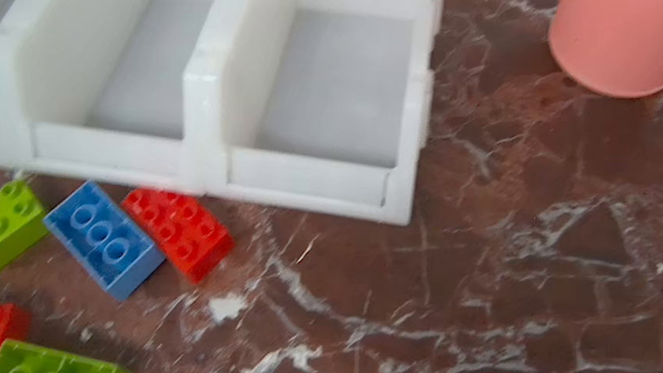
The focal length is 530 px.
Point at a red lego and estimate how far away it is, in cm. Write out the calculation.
Location: (195, 241)
Edges: (141, 188), (216, 263)
Size in pixels = √((216 - 141)² + (263 - 188)²) = 106 px
True size ≈ 6.4 cm
Distance from the camera = focal length × true size / size in pixels = 530 × 6.4 / 106 = 32.0 cm
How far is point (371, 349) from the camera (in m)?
0.287
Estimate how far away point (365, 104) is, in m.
0.366
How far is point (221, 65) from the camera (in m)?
0.288
